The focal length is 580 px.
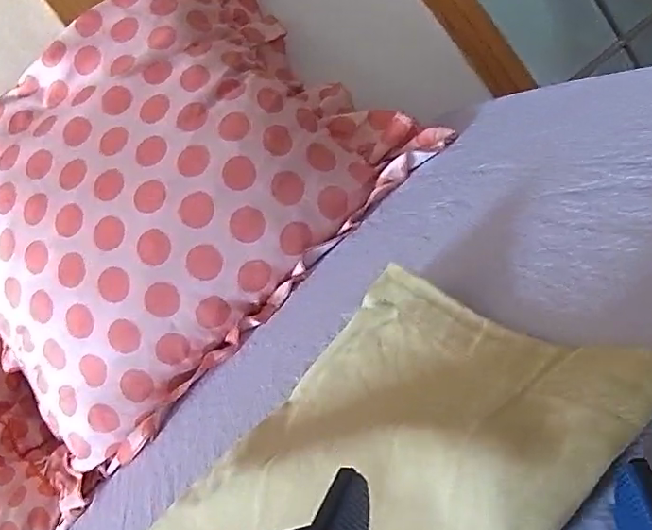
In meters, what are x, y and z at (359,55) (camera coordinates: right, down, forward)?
(0.029, -0.252, 0.673)

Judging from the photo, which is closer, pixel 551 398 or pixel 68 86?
pixel 551 398

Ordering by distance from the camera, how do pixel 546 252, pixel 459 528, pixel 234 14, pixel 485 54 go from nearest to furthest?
pixel 459 528
pixel 546 252
pixel 234 14
pixel 485 54

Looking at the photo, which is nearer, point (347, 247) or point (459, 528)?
point (459, 528)

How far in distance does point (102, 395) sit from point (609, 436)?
425 mm

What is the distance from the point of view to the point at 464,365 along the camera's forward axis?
0.195 meters

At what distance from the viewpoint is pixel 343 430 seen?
0.215 m

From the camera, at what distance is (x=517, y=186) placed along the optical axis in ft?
0.990

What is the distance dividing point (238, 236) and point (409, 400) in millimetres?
279

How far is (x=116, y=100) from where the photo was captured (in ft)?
1.595

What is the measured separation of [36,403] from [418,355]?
0.568m

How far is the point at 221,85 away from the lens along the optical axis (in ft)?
1.611

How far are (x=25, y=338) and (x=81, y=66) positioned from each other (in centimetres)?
24.7

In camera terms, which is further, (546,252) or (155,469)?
(155,469)

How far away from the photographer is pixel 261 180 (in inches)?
18.12

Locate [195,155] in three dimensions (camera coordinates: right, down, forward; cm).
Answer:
(-10.9, -8.9, 46.2)

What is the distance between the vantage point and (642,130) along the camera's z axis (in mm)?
249

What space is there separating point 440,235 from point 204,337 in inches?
8.91

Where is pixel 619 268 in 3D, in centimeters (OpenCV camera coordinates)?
(9.7, 0.0, 17.7)

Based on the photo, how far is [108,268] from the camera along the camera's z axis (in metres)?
0.445

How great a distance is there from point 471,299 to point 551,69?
3.339ft

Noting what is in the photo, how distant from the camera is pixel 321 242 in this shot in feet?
1.549

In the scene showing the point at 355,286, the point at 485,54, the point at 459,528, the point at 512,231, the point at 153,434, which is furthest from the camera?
the point at 485,54
